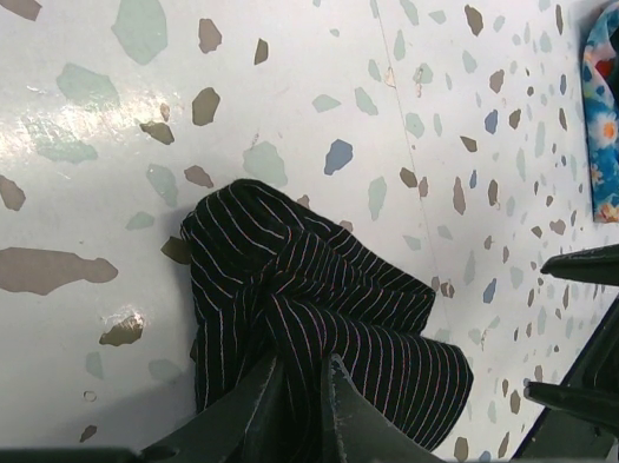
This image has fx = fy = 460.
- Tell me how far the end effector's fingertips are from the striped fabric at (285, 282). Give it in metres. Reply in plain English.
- Straight-line range from the fingertips to the striped fabric at (285, 282): 0.027 m.
